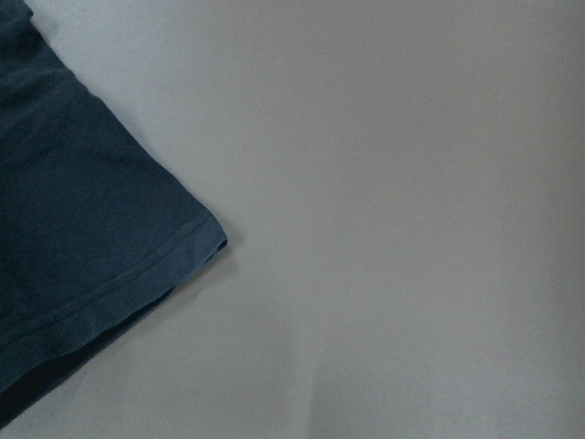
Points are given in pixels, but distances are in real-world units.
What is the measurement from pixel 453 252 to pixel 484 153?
76 mm

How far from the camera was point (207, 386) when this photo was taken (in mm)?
212

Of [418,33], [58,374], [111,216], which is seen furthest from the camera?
[418,33]

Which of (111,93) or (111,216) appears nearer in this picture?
(111,216)

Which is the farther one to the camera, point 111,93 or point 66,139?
point 111,93

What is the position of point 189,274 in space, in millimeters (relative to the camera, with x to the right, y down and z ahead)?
(-55, 30, 225)

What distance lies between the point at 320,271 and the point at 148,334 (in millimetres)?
97

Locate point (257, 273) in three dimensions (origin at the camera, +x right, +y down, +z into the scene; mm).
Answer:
(-20, 31, 236)

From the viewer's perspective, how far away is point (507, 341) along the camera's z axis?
9.32 inches

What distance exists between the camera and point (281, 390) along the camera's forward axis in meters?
0.21

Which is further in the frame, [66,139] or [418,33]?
[418,33]

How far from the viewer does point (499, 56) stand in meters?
0.31

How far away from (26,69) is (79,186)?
0.282 ft

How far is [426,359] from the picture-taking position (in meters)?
0.23

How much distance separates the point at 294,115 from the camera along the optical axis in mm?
275

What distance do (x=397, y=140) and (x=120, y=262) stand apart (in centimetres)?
18.4

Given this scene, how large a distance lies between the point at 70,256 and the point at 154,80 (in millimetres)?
123

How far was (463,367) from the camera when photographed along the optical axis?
22.9 centimetres

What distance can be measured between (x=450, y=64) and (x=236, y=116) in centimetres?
16.0

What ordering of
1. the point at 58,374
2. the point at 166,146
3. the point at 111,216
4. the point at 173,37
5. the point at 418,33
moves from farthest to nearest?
the point at 418,33 → the point at 173,37 → the point at 166,146 → the point at 111,216 → the point at 58,374

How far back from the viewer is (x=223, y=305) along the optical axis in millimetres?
227

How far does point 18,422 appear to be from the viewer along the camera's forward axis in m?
0.20

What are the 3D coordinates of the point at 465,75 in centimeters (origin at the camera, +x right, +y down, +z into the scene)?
(12.3, -10.2, 30.3)
